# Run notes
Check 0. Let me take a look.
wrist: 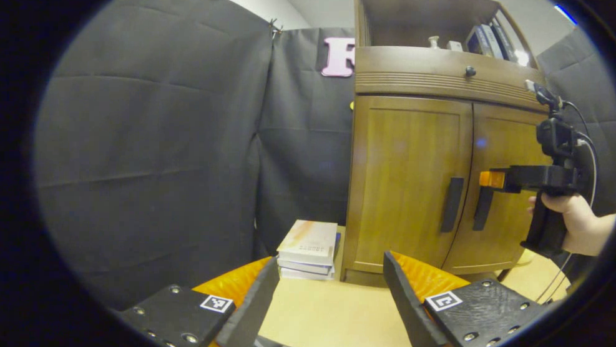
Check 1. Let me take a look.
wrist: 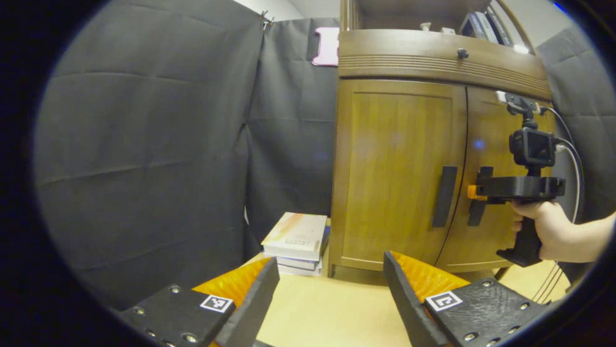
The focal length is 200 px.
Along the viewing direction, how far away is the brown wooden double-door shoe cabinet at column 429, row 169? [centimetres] 41.2 cm
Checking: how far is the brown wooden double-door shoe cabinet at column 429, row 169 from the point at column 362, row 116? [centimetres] 22.2 cm
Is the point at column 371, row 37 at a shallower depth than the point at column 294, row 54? yes
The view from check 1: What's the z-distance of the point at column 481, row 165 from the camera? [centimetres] 34.9 cm
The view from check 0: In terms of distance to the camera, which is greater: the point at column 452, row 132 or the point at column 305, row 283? the point at column 305, row 283
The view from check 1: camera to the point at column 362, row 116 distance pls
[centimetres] 45.3 cm
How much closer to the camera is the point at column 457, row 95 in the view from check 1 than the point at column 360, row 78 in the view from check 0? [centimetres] 14.1 cm
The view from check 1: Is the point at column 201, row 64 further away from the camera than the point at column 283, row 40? no
